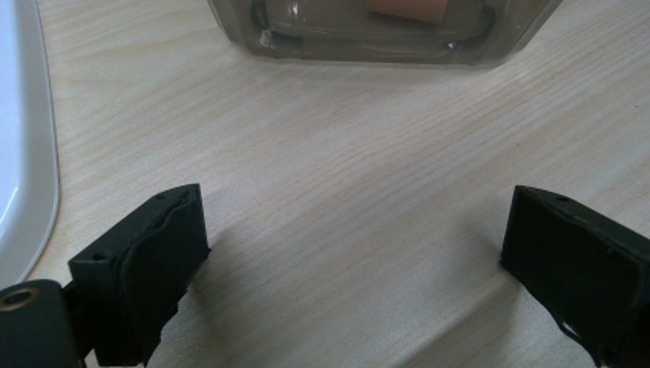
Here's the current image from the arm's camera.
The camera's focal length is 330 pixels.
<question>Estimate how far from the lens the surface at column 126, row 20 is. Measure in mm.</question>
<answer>148 millimeters</answer>
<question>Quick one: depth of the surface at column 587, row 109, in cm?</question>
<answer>12.5 centimeters</answer>
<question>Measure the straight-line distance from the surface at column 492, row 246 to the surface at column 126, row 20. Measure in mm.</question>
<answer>175 millimeters</answer>
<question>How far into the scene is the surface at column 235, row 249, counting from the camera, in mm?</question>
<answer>103 millimeters</answer>
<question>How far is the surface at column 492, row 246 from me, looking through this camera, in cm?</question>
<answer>10.3 centimeters</answer>
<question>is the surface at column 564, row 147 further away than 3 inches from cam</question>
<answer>yes</answer>
